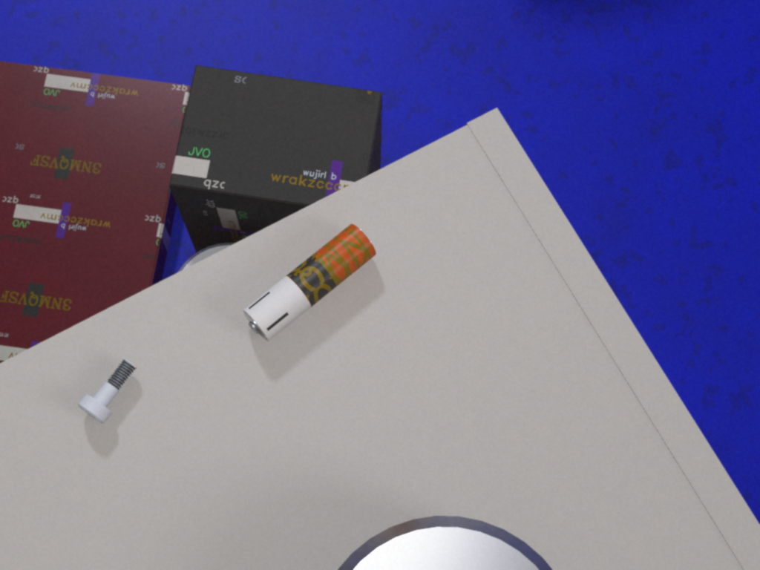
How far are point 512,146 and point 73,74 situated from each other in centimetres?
41.1

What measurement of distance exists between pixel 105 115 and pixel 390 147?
0.178m

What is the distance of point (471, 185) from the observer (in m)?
0.481

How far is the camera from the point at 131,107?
803mm

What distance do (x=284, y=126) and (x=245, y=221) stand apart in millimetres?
56

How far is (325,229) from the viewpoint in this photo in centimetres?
47.5

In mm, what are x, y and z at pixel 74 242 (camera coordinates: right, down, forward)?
(-182, -25, 777)

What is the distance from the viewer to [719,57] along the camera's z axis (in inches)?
33.29

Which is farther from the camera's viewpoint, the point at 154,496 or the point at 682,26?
the point at 682,26

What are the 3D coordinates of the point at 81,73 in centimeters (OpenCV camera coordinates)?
(-18.5, -13.1, 81.0)

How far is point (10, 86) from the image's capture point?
80.7cm

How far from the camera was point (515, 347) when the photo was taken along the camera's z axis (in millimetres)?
463

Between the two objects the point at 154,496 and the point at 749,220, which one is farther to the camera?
the point at 749,220

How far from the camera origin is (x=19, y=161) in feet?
2.599

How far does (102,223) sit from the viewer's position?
78.1cm

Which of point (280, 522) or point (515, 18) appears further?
point (515, 18)

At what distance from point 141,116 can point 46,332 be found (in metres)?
0.146
